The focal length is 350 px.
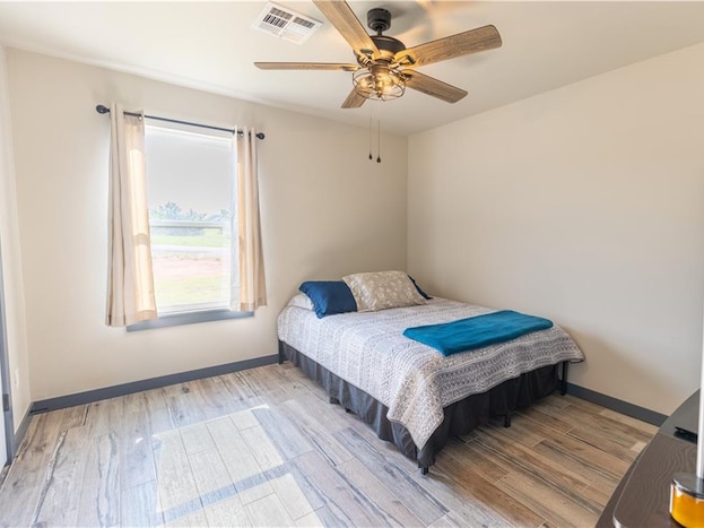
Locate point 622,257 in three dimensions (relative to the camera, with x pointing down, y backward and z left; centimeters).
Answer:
(-5, -262, -201)

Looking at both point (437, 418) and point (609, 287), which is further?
point (609, 287)

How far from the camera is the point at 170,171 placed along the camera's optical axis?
300cm

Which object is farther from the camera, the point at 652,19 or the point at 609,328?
the point at 609,328

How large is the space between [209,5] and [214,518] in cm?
264

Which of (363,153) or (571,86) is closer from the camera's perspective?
(571,86)

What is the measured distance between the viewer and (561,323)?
2.99 metres

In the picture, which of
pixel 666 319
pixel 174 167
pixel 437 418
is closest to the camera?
pixel 437 418

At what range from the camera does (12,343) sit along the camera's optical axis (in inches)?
87.1

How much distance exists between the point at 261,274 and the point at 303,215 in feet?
2.57

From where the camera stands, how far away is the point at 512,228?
3327mm

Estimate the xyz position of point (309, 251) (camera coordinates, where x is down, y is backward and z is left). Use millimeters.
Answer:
(-132, -3768, 458)

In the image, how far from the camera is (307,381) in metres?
3.21

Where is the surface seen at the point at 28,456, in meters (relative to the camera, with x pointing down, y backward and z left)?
(1.14, -2.09, 1.91)

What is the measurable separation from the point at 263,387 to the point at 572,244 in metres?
2.87

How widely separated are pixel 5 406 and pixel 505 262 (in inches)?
149

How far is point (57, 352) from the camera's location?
260cm

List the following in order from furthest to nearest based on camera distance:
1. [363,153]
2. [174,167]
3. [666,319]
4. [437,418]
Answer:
1. [363,153]
2. [174,167]
3. [666,319]
4. [437,418]

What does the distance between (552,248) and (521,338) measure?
95cm

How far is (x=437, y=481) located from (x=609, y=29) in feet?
9.23

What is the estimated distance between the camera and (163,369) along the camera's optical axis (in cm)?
303

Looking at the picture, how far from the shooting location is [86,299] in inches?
106

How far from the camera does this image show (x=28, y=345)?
2.50 metres
